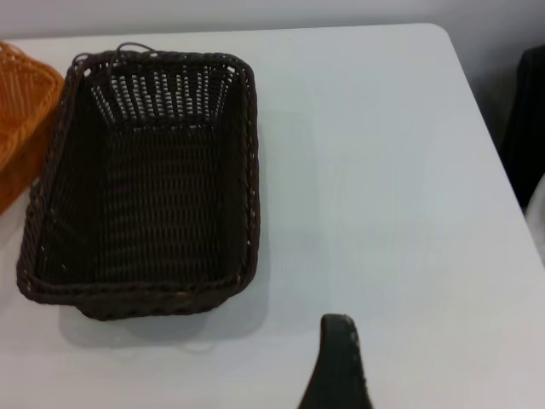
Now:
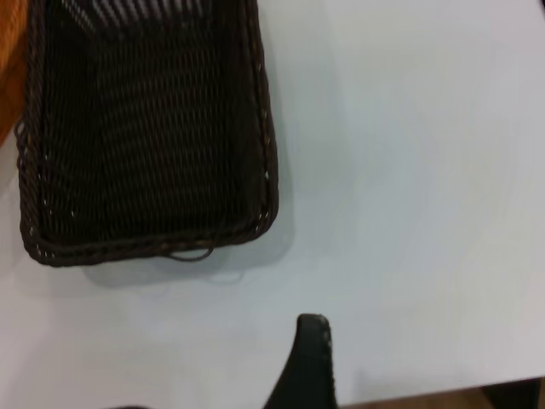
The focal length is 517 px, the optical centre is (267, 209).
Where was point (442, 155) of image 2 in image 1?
[407, 255]
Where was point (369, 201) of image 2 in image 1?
[339, 288]
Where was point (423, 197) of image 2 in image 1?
[389, 289]
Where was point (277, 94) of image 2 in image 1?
[265, 189]
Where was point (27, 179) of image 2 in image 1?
[32, 224]
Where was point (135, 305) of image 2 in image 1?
[105, 364]
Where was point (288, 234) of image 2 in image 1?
[262, 311]
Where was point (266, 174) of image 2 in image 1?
[248, 242]
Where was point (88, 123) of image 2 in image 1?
[93, 194]
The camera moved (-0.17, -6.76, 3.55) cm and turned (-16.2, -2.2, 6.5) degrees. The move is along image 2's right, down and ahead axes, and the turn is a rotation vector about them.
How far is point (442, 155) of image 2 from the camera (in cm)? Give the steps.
Same point in image 1: (407, 255)
Lens distortion: small
Without the rotation = (407, 255) rotated by (16.2, 2.2, -6.5) degrees = (428, 89)
Parallax in y = 89 - 155 = -66 px
Pixels from centre = 89 - 209 = -120 px
Depth = (focal length * move down - pixels from centre * move ahead) / parallax = (517 * (-6.76) - (-120) * 3.55) / (-66) = (-3494.92 - (-426)) / (-66) = -3068.92 / (-66) = 46.5 cm
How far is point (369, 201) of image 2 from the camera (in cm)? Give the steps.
Same point in image 1: (339, 288)
Lens distortion: small
Without the rotation = (339, 288) rotated by (16.2, 2.2, -6.5) degrees = (360, 131)
Parallax in y = 131 - 201 = -70 px
Pixels from centre = 131 - 209 = -78 px
Depth = (focal length * move down - pixels from centre * move ahead) / parallax = (517 * (-6.76) - (-78) * 3.55) / (-70) = (-3494.92 - (-276.9)) / (-70) = -3218.02 / (-70) = 46.0 cm
